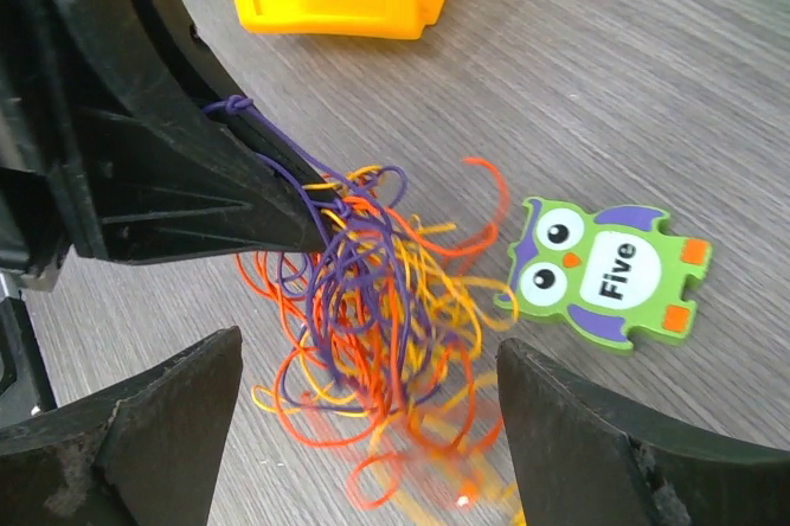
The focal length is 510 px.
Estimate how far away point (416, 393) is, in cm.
22.6
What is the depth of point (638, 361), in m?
0.194
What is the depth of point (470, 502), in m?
0.208
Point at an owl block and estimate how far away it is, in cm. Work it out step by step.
Location: (602, 273)
Edges: (511, 245), (682, 292)
Apparent size = √((682 − 511)² + (292 − 245)²) = 177 px
True size ≈ 6.3 cm
Distance from the camera = focal length × true size ÷ apparent size = 510 × 6.3 ÷ 177 = 18.2 cm
